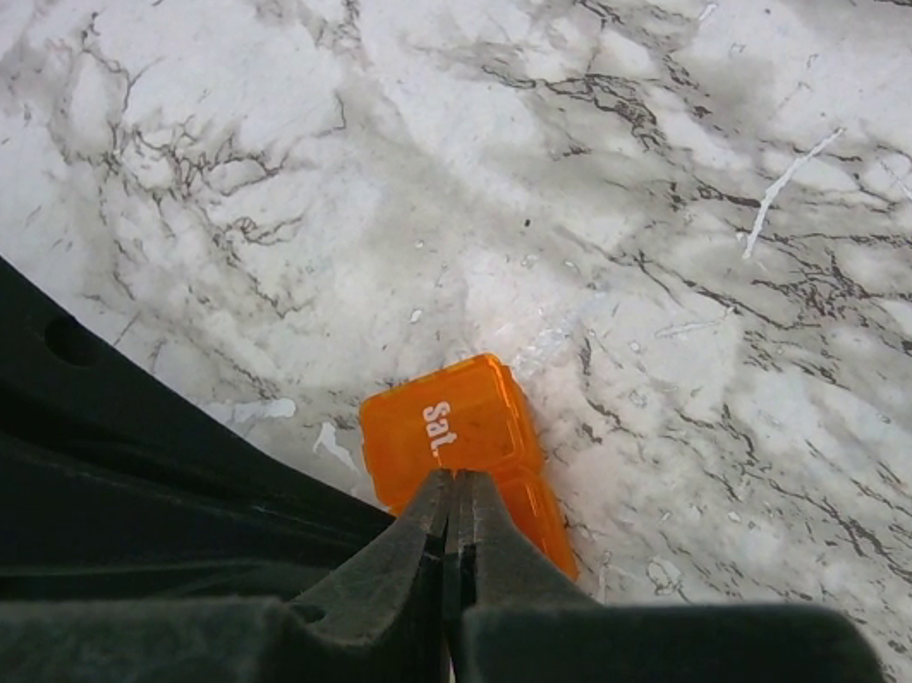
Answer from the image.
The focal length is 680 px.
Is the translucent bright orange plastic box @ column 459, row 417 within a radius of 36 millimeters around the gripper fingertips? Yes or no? Yes.
